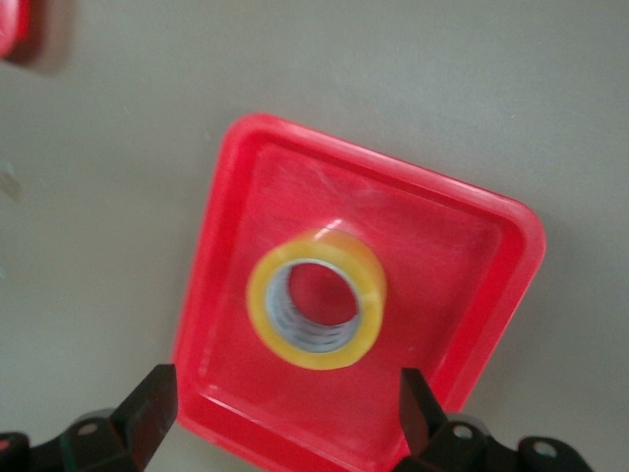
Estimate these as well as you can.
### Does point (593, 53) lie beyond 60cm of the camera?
No

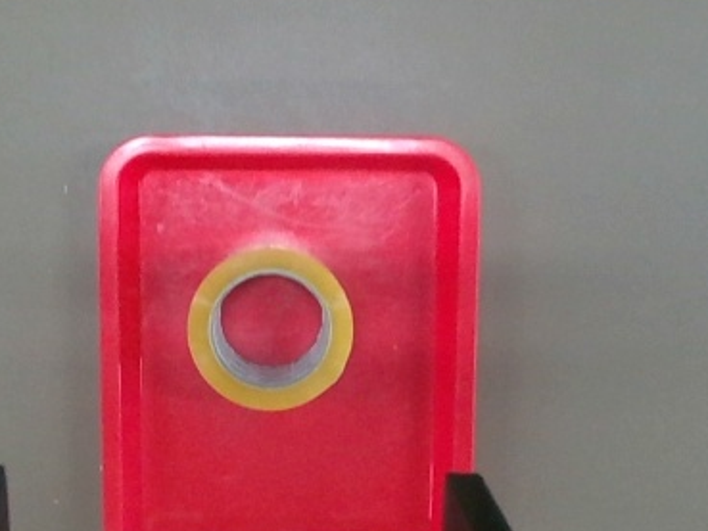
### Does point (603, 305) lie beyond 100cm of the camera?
No

